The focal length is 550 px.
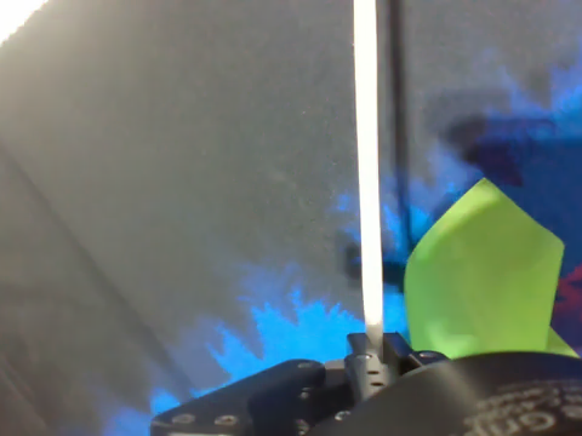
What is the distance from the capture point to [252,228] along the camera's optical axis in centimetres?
38.6

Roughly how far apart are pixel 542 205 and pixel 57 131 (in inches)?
13.17

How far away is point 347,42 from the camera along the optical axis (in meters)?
0.349

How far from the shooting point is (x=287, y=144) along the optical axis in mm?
369

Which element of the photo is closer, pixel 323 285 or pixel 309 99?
pixel 309 99

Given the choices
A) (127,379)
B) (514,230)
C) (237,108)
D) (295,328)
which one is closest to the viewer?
(514,230)

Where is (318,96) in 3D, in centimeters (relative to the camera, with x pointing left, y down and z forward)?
(-1.8, -8.0, 35.8)

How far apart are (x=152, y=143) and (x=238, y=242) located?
92mm

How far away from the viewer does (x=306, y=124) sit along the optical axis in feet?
1.193

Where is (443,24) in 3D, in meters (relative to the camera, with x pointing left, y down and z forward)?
(-0.093, -0.118, 0.338)

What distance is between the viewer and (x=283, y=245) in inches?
15.15

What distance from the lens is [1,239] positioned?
0.419 m

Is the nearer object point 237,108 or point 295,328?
point 237,108

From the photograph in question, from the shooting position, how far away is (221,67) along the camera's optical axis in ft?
1.196

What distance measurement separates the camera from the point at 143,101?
14.88 inches

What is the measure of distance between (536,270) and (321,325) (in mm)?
146

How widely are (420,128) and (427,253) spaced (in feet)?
0.263

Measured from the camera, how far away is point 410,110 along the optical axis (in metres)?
0.352

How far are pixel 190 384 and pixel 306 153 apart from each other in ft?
0.658

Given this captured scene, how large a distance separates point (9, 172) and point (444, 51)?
0.318 meters

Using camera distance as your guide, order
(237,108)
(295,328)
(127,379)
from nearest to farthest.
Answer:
(237,108) → (295,328) → (127,379)

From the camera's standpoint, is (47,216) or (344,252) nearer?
(344,252)

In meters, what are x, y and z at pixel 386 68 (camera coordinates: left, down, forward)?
(-0.060, -0.095, 0.349)
